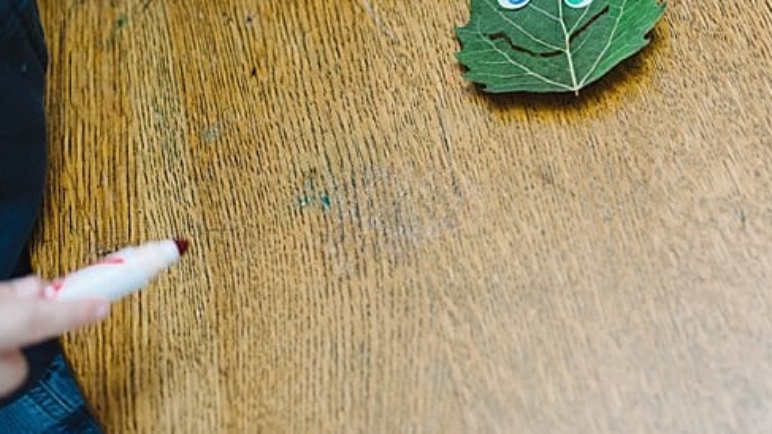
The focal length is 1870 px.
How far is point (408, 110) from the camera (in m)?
0.733
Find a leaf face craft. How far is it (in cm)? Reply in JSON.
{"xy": [560, 15], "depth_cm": 73.4}
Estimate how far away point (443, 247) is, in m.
0.696
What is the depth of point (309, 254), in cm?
70.4
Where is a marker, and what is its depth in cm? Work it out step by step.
Location: (118, 271)
Edge pixels: (45, 296), (189, 244)
Size in the image = √((189 - 45)² + (296 - 244)²) = 153 px
Actual size ≈ 5.3 cm
Depth = focal length × actual size / size in the image = 1870 × 5.3 / 153 = 64.8 cm
